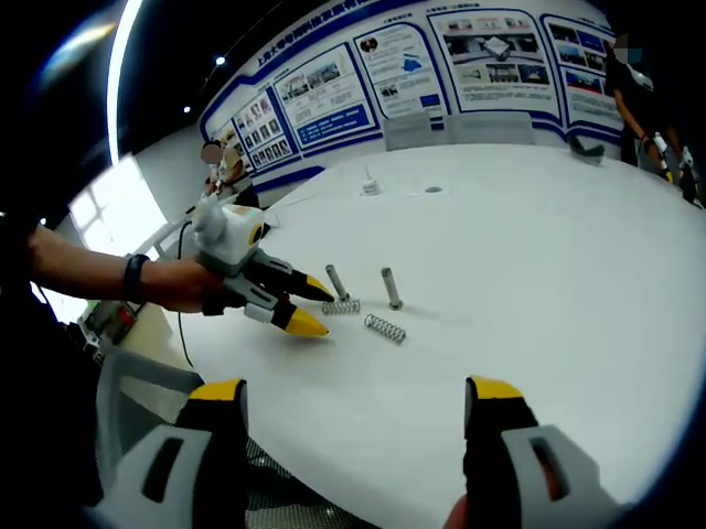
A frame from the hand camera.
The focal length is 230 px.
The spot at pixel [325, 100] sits 202.3 cm from the camera.
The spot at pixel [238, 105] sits 249.3 cm from the camera.
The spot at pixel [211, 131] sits 312.4 cm from the camera.
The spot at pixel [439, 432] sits 15.4 cm from the camera.
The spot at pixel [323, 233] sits 52.1 cm from the camera.
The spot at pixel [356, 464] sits 15.1 cm from the camera.
